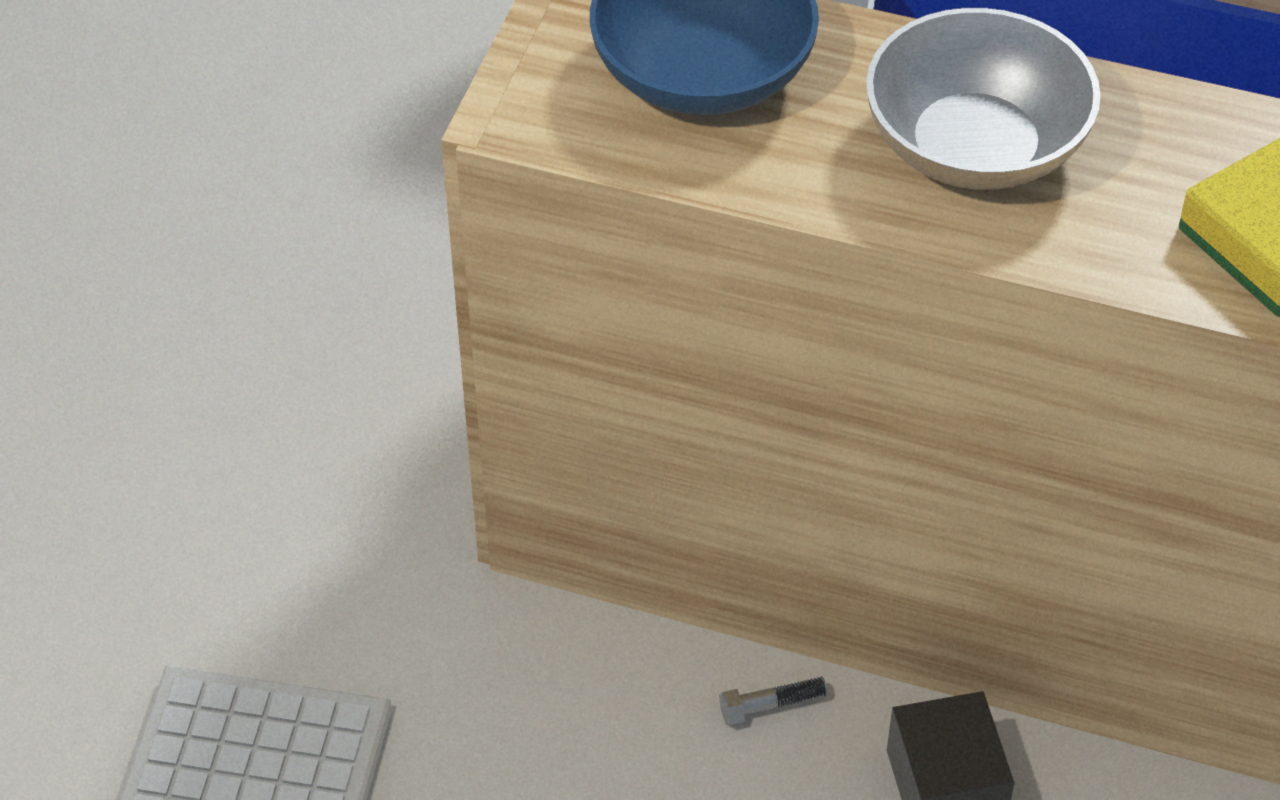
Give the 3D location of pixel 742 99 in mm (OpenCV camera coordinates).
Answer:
(48, -142, 1239)

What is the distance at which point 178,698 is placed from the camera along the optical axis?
4.781ft

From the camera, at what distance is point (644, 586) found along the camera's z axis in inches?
58.78

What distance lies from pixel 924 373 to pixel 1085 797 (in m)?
0.300

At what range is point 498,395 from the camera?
1399 millimetres

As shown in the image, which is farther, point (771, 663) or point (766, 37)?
point (771, 663)

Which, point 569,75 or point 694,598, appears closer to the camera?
point 569,75

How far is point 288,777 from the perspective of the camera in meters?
1.425

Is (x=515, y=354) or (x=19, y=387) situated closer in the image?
(x=515, y=354)

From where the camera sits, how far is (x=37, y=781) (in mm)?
1444

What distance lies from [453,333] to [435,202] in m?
0.114

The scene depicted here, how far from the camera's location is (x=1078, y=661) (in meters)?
1.413

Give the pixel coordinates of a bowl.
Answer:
[982,97]

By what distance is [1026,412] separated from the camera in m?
1.272

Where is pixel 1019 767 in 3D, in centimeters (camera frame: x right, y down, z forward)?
(20.9, 20.3, 144.7)

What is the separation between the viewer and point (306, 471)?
1578 millimetres

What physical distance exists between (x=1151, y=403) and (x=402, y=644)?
479mm

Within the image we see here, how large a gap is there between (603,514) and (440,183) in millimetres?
361
